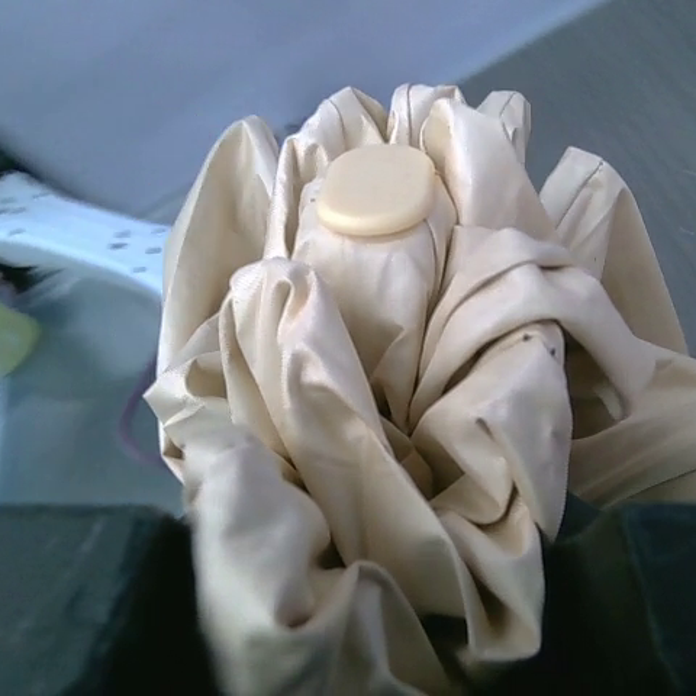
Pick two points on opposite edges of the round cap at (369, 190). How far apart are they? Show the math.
True size ~ 2.0 cm
Edge pixels: (319, 190), (435, 190)
Apparent size = 435 - 319 = 116 px
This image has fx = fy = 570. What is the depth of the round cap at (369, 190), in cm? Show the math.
Depth = focal length * true size / apparent size = 570 * 2.0 / 116 = 9.8 cm
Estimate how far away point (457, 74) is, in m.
0.617
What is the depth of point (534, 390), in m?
0.081
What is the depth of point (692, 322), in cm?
40.9
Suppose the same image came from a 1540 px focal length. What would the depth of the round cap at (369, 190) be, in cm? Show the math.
Depth = focal length * true size / apparent size = 1540 * 2.0 / 116 = 26.6 cm
